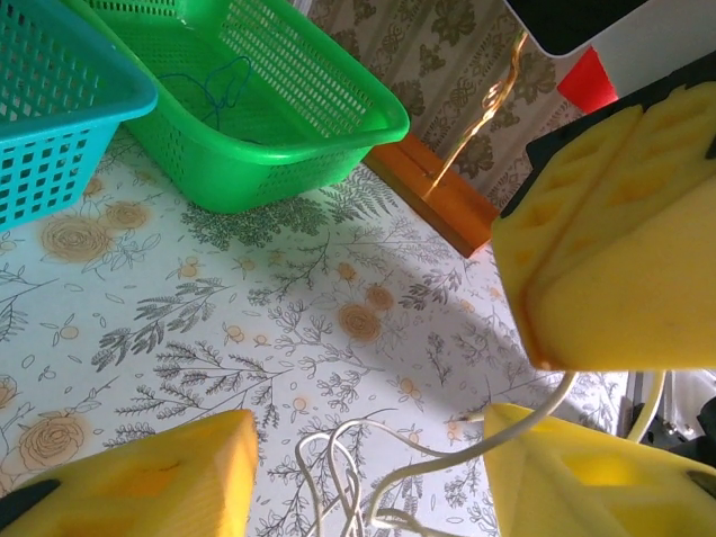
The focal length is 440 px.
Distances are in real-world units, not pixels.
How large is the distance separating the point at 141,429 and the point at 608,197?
0.26m

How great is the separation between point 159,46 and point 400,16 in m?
0.35

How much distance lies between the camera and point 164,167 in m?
0.37

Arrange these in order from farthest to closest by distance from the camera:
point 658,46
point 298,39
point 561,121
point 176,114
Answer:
point 561,121 → point 298,39 → point 176,114 → point 658,46

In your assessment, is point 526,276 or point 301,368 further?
point 301,368

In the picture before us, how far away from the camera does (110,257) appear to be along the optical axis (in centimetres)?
30.8

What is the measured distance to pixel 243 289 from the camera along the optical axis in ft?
1.12

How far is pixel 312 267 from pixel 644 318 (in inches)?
13.31

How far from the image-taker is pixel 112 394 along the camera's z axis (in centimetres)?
25.1

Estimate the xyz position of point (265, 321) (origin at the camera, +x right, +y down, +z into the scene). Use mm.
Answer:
(-70, 40, 331)

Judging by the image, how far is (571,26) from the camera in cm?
11.9

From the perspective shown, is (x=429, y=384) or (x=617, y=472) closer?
(x=617, y=472)

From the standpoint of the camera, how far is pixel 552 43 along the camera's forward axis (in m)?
0.12

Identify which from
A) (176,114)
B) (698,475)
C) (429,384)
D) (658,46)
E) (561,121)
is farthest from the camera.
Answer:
(561,121)

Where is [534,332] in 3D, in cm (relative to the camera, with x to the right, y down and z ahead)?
(2.9, 1.0, 7.1)

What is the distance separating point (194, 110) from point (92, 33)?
170 mm

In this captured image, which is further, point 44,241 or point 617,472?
point 44,241

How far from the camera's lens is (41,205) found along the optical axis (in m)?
0.29

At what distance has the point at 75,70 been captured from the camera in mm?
293

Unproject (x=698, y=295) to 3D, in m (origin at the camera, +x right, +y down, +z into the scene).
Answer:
(0.048, 0.004, 0.061)

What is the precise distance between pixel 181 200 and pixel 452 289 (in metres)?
0.28

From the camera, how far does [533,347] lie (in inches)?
2.80

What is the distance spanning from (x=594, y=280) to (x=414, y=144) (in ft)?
1.89
